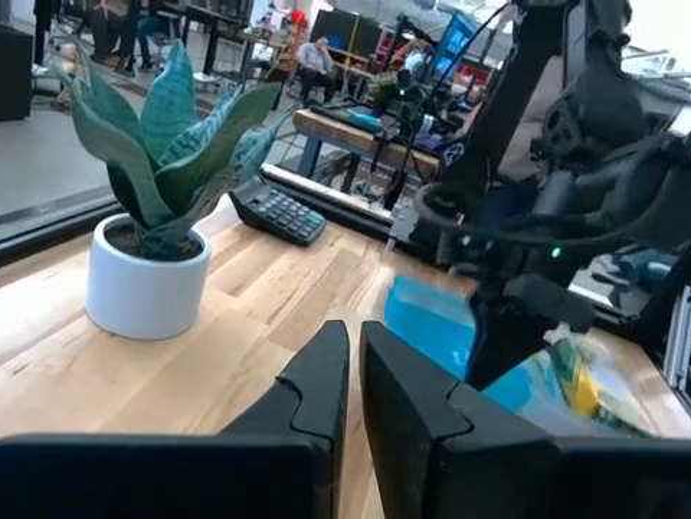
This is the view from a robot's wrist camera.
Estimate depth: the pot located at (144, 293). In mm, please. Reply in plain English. Depth: 374 mm.
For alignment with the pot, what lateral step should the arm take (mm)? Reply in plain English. Approximately 151 mm to the left.
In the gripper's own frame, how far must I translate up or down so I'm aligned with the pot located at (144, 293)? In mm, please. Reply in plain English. Go 94 mm down.
